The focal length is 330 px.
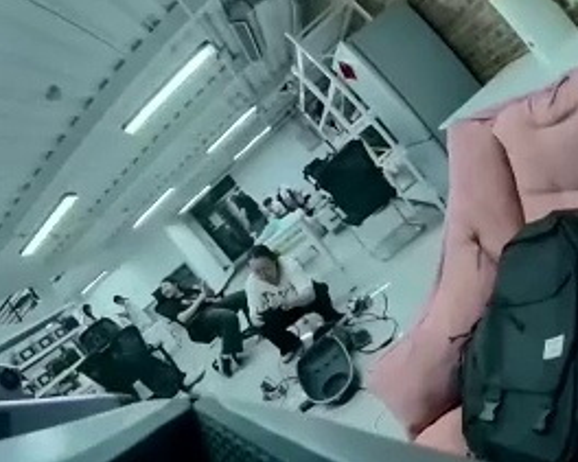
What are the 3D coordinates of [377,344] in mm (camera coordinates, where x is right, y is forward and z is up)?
(548, 1975, -669)

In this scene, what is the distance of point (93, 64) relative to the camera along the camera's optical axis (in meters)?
2.313

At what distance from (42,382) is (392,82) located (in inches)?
191.25

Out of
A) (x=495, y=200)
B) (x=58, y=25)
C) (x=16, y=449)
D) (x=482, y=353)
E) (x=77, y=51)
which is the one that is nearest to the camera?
(x=16, y=449)

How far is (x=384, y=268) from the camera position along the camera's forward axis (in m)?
2.866

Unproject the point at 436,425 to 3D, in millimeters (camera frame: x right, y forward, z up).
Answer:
(313, 613, -378)

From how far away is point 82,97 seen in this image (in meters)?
2.519

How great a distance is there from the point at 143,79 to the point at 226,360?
281.1 cm

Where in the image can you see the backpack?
(555, 347)

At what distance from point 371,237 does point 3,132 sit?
3.495 metres

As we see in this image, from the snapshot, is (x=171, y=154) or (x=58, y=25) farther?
(x=171, y=154)

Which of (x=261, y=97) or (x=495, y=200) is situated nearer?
(x=495, y=200)

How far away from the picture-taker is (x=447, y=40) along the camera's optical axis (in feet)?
6.968

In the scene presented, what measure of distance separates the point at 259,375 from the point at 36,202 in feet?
9.417

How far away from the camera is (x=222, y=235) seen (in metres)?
4.364

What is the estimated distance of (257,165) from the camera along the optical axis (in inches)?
177.76

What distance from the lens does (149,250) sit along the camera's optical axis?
170.71 inches

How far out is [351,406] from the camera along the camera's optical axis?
63.69 inches
